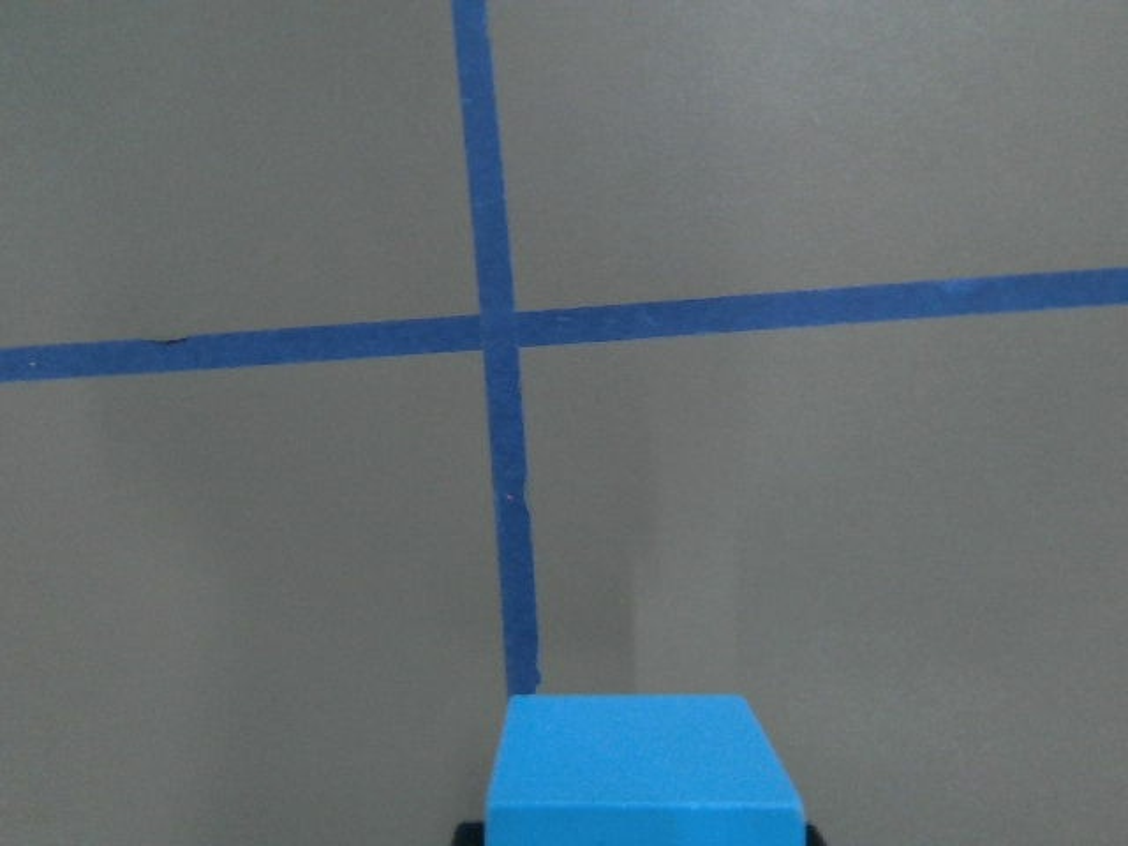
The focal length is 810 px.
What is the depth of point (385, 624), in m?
0.23
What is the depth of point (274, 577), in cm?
22.8
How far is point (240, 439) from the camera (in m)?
0.23
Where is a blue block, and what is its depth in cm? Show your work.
Position in the image: (593, 771)
Edge pixels: (494, 770), (783, 770)
Size in pixels = 783 - 494 = 289 px
Actual size ≈ 4.9 cm
Distance = focal length · actual size / size in pixels = 810 · 4.9 / 289 = 13.7 cm
